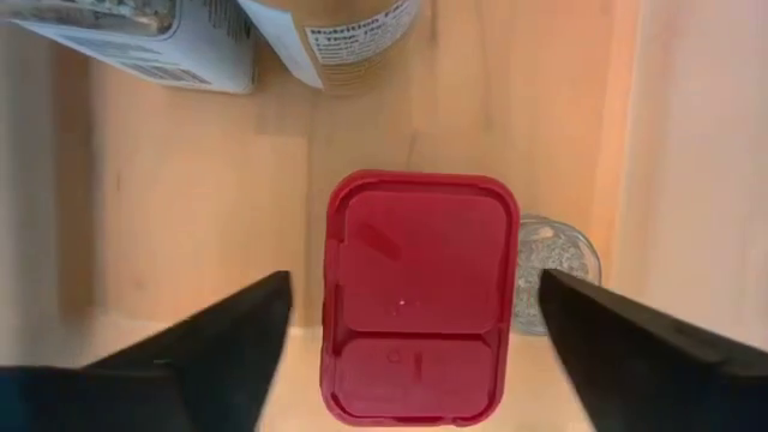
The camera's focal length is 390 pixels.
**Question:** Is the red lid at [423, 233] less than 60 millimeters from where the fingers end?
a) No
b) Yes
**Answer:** b

